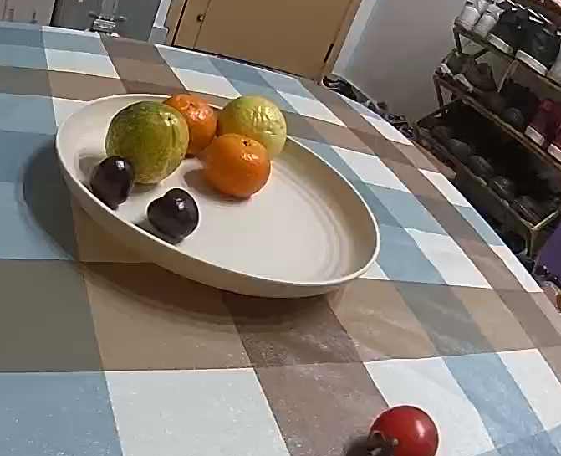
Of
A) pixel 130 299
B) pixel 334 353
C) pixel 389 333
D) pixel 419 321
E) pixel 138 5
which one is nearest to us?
pixel 130 299

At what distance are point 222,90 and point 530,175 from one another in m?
1.485

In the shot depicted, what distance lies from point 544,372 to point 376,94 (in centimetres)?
235.7

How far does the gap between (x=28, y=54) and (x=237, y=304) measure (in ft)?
1.091

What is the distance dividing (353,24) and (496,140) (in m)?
1.169

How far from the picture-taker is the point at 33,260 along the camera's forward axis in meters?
0.211

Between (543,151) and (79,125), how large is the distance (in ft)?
5.100

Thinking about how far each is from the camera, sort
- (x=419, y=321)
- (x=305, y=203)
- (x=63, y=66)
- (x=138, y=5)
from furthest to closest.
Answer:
1. (x=138, y=5)
2. (x=63, y=66)
3. (x=305, y=203)
4. (x=419, y=321)

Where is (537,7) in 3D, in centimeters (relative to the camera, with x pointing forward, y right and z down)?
(147.7, 89.7, -76.2)

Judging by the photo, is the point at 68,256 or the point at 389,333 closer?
the point at 68,256

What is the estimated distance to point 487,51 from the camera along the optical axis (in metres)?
1.822

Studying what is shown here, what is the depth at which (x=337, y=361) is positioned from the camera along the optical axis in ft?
0.800

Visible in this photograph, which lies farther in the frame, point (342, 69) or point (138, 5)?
point (342, 69)

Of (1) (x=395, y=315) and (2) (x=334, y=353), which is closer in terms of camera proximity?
(2) (x=334, y=353)

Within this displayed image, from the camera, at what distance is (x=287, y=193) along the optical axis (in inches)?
14.01

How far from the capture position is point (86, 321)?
0.196 meters

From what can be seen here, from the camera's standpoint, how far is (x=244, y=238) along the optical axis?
291 millimetres

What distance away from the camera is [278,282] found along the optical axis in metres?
0.226

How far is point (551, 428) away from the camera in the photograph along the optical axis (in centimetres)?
28.7

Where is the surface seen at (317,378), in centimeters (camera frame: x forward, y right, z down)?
(22.8, 1.8, 6.7)

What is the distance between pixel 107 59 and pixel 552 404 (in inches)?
19.00

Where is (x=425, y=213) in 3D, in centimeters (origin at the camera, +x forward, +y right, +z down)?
(46.8, 13.6, -1.6)

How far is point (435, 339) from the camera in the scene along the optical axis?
0.989 ft
